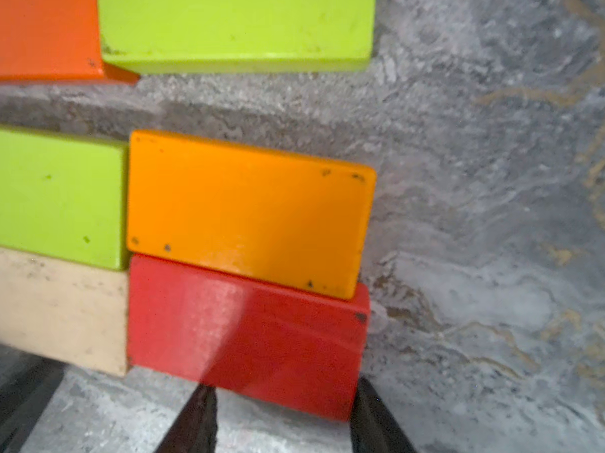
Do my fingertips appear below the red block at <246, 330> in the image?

Yes.

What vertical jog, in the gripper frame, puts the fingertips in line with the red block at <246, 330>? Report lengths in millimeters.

Up by 26 mm.

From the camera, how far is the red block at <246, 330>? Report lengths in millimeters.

82 mm.

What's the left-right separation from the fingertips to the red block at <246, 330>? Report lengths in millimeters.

Left by 10 mm.

